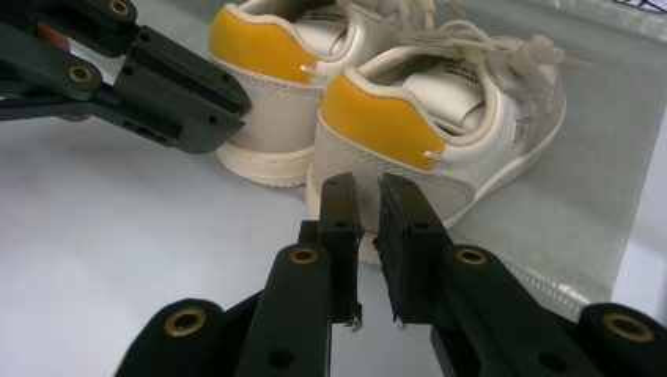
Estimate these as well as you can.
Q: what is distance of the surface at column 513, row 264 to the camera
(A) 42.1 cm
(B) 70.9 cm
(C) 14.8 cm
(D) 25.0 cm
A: C
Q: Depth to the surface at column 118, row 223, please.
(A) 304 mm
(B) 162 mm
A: B
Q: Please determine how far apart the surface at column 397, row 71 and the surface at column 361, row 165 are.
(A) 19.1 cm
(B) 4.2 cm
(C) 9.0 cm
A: B
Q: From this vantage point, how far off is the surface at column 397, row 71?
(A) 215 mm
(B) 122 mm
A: B
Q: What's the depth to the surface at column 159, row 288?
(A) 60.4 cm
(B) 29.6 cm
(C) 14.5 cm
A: C
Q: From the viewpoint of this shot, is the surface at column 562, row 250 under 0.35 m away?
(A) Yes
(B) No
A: A
